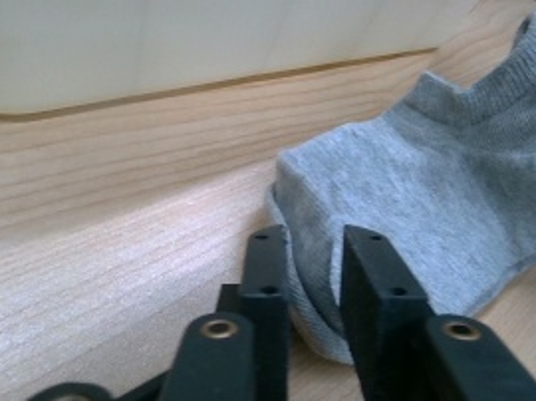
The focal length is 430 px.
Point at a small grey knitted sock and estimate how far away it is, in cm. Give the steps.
Location: (457, 173)
Edges: (409, 94), (511, 278)
Size in pixels = √((511 - 409)² + (278 - 94)²) = 210 px
Actual size ≈ 8.1 cm
Distance = focal length · actual size / size in pixels = 430 · 8.1 / 210 = 16.6 cm
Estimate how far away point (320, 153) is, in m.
0.14
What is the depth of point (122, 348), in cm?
10.5
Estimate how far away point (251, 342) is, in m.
0.07
